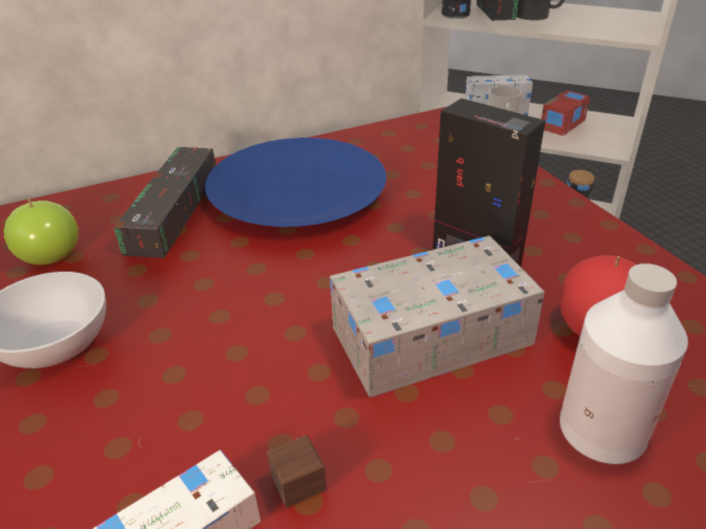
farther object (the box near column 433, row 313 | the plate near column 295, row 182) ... plate
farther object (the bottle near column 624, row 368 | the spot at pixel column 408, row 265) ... spot at pixel column 408, row 265
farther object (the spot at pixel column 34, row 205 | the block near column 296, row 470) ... spot at pixel column 34, row 205
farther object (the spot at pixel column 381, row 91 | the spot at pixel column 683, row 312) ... spot at pixel column 381, row 91
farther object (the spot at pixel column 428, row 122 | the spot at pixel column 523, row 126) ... spot at pixel column 428, row 122
